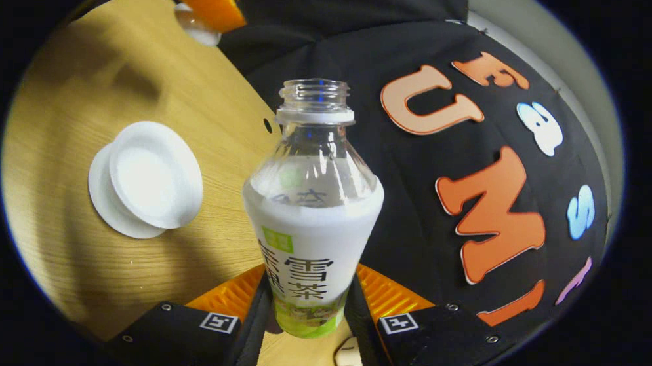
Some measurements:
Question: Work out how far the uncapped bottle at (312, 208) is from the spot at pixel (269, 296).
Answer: about 85 millimetres

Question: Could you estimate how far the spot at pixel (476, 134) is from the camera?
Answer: about 501 millimetres

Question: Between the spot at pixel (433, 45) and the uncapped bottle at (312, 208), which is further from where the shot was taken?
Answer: the spot at pixel (433, 45)

